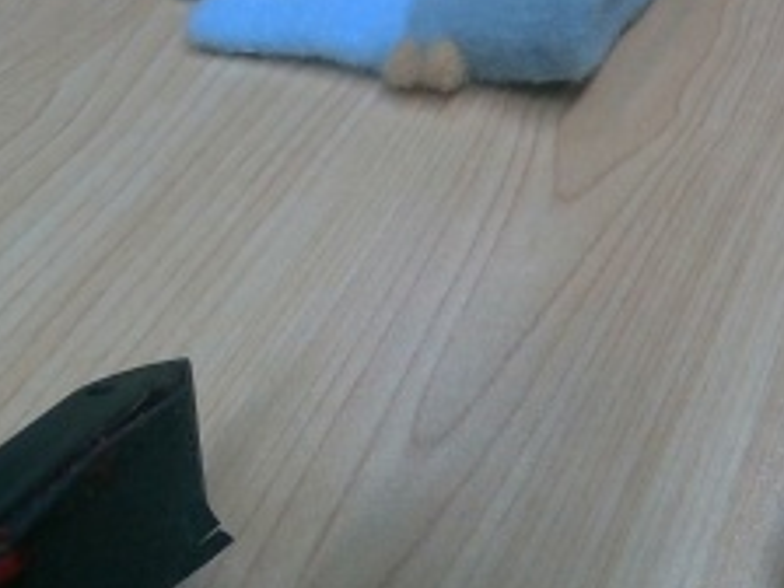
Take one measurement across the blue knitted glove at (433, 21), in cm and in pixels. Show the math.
Real size ≈ 10.6 cm
Endpoints: (190, 21), (628, 21)
Size in pixels = 628 - 190 = 438 px
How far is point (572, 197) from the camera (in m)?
0.150
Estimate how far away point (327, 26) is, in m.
0.176
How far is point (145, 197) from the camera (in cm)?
16.1
